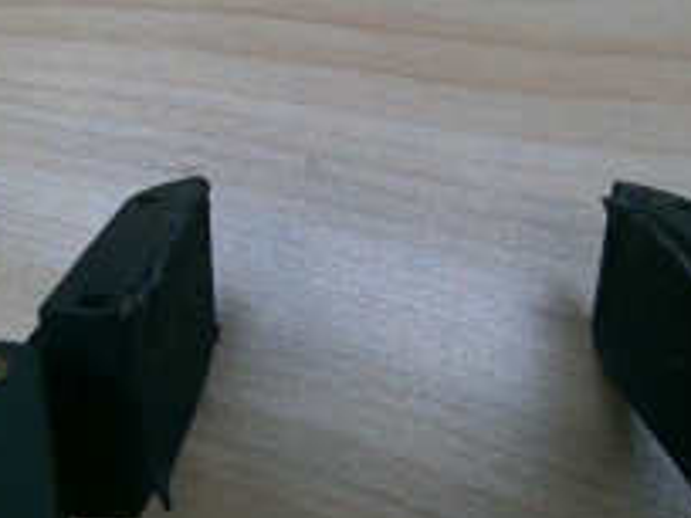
Farther one, point (45,377) or point (309,174)? point (309,174)
What's the as-the-crow-flies distance from point (309,174) to point (116,113)? Measure in mm. 36
Of point (106,289) and point (337,299), which lies nearer to the camera? point (106,289)
